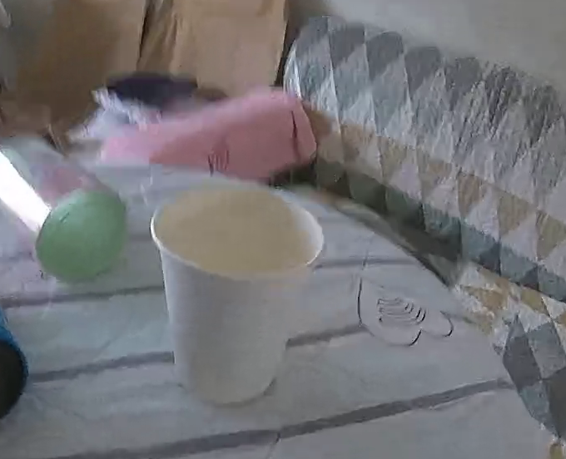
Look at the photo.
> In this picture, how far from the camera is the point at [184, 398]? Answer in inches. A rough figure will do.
9 in
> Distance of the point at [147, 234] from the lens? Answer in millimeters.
367 mm
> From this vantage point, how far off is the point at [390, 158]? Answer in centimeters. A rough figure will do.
126 cm
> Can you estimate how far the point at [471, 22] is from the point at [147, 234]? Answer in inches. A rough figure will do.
48 in
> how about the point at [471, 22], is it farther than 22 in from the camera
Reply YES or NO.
YES
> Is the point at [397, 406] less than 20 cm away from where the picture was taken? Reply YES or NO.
NO
